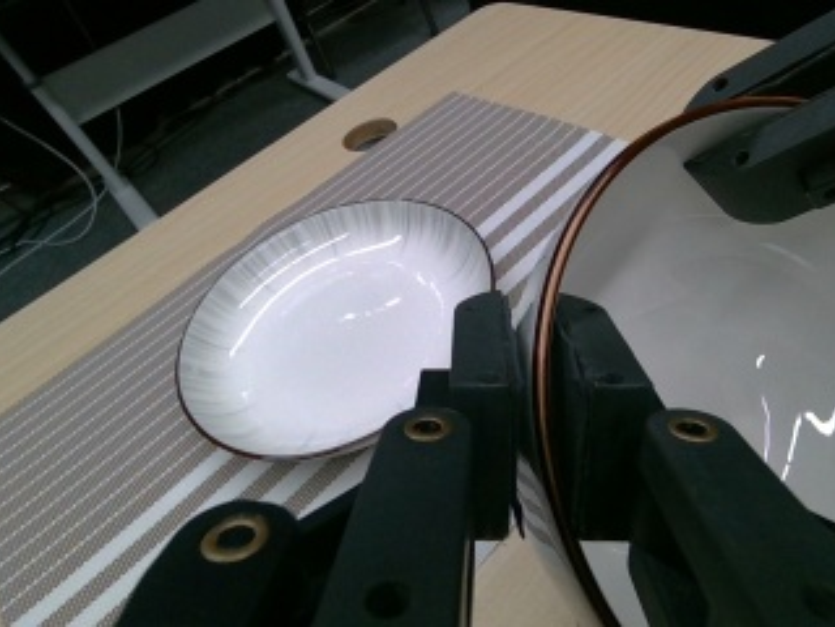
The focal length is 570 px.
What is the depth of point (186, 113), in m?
2.07
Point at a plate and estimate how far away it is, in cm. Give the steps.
Pixel: (322, 322)
Edge pixels: (217, 440), (444, 213)
Apparent size = sqrt((444 - 217)**2 + (440 - 213)**2) = 321 px
Physical size ~ 17.8 cm
Distance = focal length * physical size / apparent size = 570 * 17.8 / 321 = 31.6 cm
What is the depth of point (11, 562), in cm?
28.6
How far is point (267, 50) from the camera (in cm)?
221.3
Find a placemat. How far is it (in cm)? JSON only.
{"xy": [92, 471], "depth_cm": 31.3}
